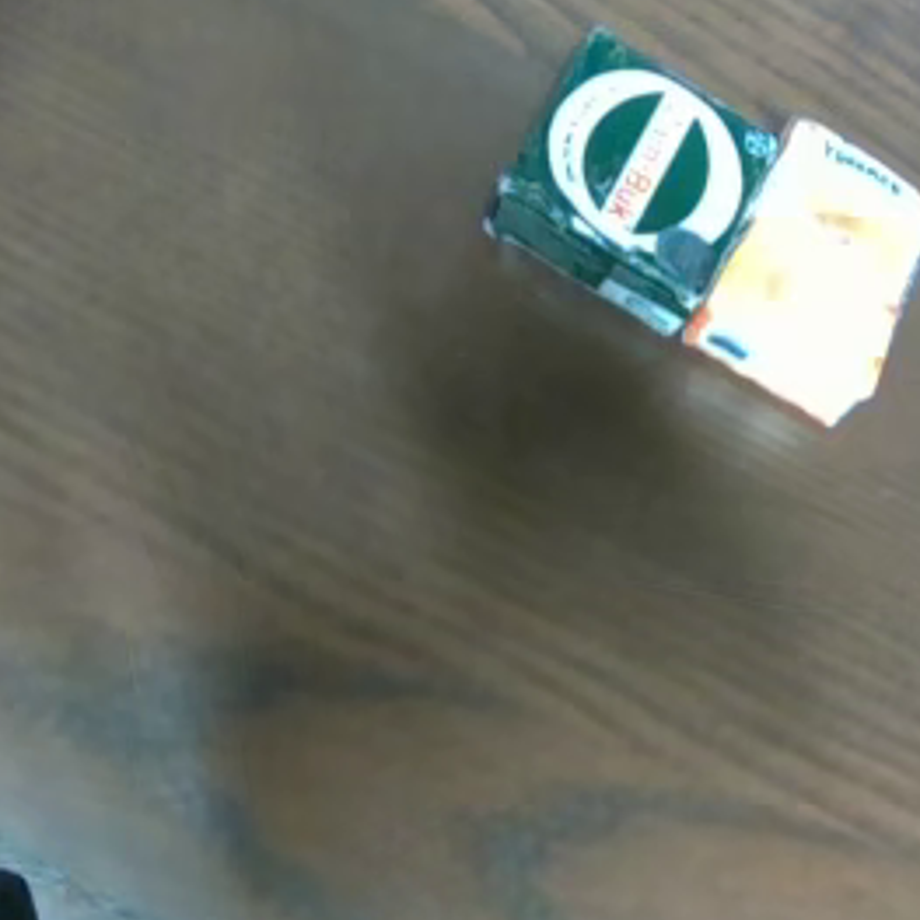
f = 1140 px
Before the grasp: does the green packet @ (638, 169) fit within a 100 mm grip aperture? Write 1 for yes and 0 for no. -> 1
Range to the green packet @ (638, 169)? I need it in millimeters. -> about 307 mm
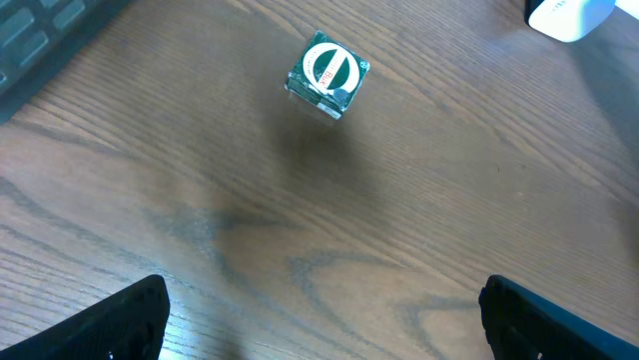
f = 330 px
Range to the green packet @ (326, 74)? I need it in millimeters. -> about 300 mm
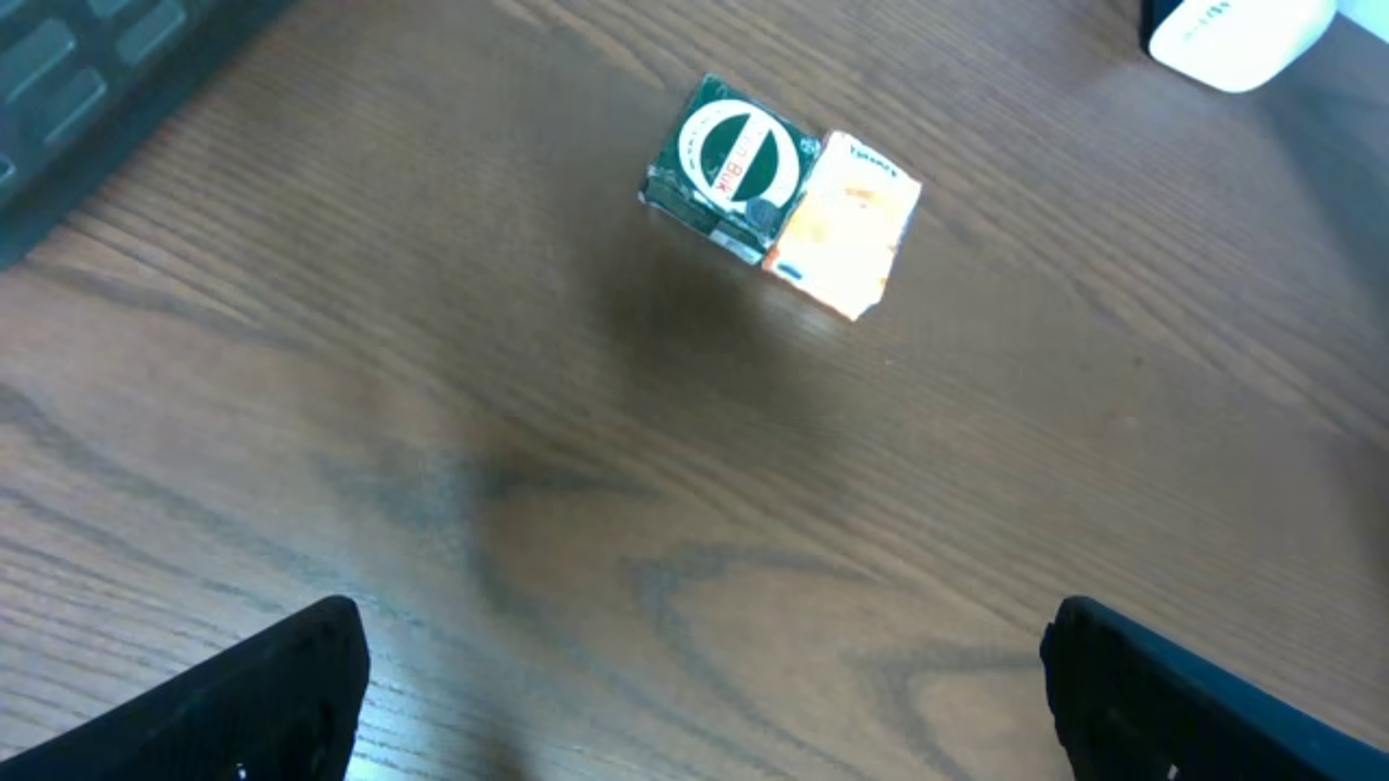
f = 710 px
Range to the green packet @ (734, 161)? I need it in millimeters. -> about 307 mm
